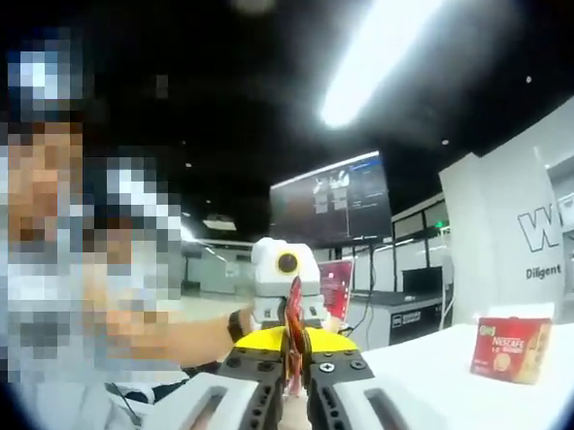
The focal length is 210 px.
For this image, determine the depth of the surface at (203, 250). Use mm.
I'd estimate 4561 millimeters.
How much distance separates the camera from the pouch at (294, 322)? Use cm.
About 10.1 centimeters.
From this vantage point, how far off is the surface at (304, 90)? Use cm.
Looks like 165.6 centimeters.
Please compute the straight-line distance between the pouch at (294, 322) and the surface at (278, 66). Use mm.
It's about 1871 millimeters.
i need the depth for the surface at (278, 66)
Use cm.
Depth: 141.6 centimeters.
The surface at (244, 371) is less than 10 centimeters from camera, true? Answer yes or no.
yes
